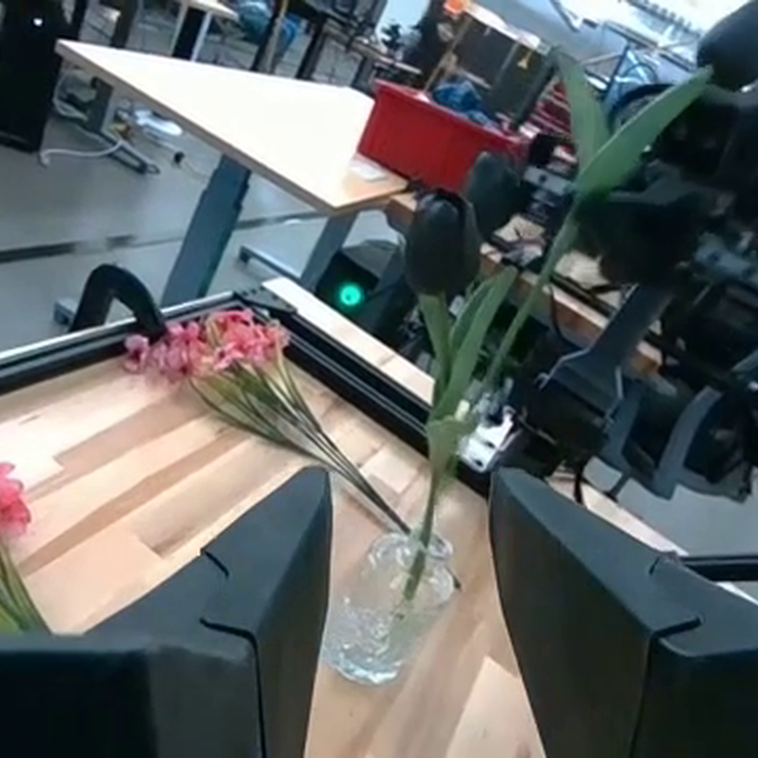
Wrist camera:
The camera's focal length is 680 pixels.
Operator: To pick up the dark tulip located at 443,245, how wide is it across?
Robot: 36 mm
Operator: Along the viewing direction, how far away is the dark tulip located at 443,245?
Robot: 306 mm
